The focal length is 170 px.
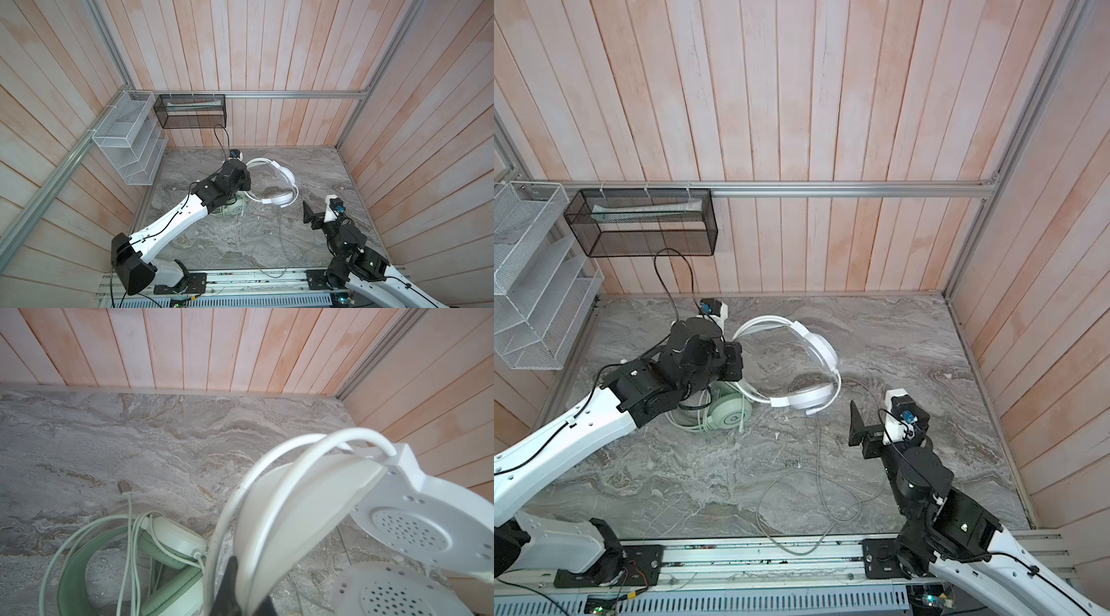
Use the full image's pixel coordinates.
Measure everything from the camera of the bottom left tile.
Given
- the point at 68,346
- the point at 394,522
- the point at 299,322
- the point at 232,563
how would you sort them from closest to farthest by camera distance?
the point at 232,563
the point at 394,522
the point at 68,346
the point at 299,322

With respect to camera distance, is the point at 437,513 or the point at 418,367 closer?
the point at 437,513

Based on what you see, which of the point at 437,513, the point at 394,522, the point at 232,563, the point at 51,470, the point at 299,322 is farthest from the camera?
the point at 299,322

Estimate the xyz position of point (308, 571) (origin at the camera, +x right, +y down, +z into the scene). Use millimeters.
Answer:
(145, 211, 373)

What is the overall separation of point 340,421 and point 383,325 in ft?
0.917

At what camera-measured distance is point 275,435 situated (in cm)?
51.7

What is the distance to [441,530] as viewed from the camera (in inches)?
4.76

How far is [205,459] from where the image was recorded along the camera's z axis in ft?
1.385

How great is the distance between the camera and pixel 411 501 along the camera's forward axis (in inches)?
4.67

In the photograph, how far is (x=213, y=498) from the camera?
1.268ft

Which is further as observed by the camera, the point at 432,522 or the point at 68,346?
the point at 68,346

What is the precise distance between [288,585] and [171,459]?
1.168 feet

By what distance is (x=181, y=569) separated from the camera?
0.824ft

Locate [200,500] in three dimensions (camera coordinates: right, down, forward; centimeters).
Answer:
(-9.0, 7.0, 37.7)

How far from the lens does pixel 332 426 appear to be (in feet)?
2.001

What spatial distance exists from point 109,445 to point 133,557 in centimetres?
25.1

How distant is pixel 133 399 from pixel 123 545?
32.9 cm

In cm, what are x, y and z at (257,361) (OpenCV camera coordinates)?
(4.5, -29.6, 51.8)

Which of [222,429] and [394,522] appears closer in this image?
[394,522]

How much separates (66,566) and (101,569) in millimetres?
55

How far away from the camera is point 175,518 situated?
13.77 inches

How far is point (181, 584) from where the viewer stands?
22.6 cm

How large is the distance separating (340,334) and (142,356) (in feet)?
1.828
